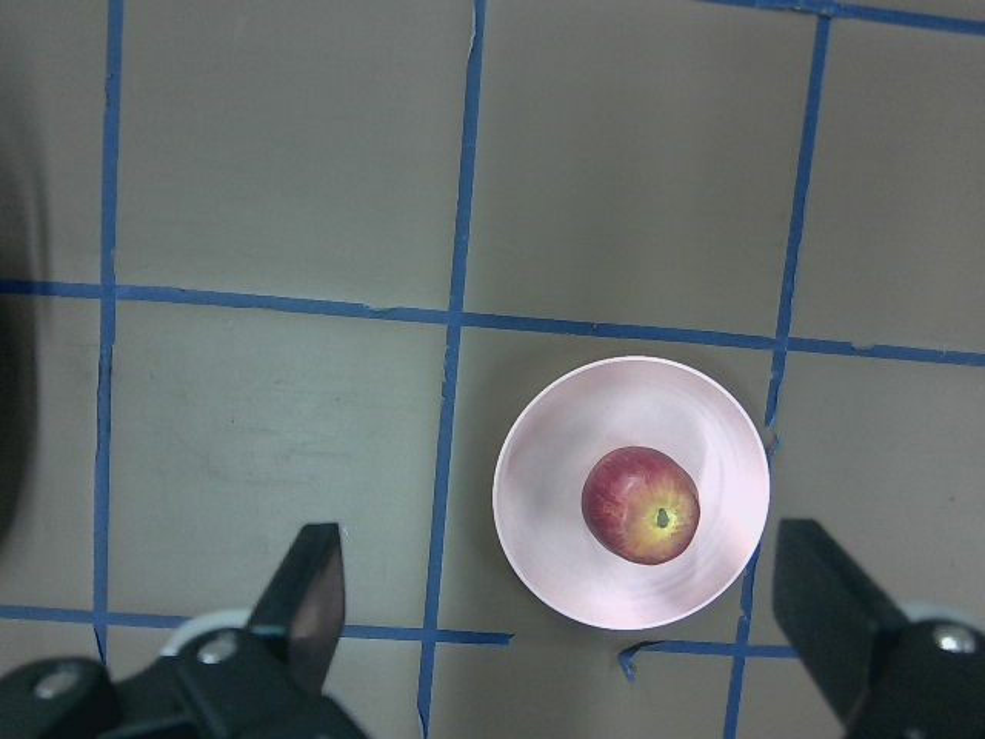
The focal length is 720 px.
[request] Shooting from very close at one fixed distance, which of the bowl @ (x=621, y=401) or the apple @ (x=641, y=508) would need fewer photos stitched together to cover all of it?
[reply] The apple
[request] Which one would be too big for the other's tight-fitting case, the bowl @ (x=621, y=401) or the apple @ (x=641, y=508)?
[reply] The bowl
[request] Pulling the apple @ (x=641, y=508) to centre it in the picture: is the leading edge its right or left side?
[reply] Left
